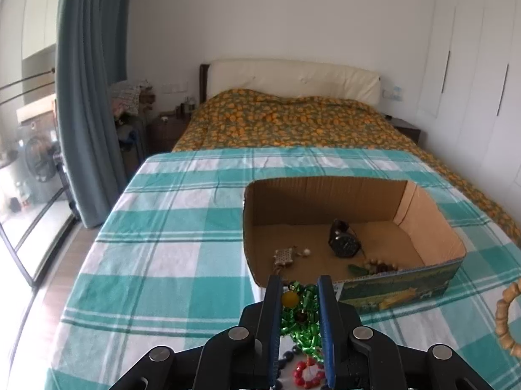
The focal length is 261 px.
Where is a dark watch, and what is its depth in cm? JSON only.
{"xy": [343, 243], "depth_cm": 39.5}
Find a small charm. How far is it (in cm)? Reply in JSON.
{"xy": [284, 256], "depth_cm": 37.6}
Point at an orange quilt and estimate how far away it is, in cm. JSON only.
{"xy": [300, 120], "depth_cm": 201.3}
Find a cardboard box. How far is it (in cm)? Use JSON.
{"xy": [435, 228], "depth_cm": 38.2}
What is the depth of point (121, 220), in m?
0.428
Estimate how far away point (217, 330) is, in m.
0.282
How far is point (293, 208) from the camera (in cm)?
43.7
